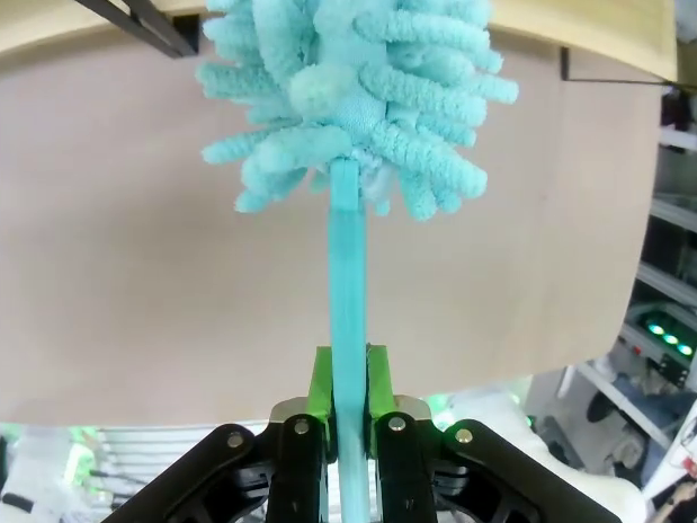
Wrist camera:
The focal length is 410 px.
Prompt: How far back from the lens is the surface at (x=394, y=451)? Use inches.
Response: 3.7

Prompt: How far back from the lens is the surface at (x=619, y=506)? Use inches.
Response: 15.8

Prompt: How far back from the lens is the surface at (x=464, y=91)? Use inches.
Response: 3.8

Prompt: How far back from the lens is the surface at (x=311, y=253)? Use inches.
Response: 16.0

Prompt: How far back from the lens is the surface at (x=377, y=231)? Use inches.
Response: 16.2

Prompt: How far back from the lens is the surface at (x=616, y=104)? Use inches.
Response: 16.5

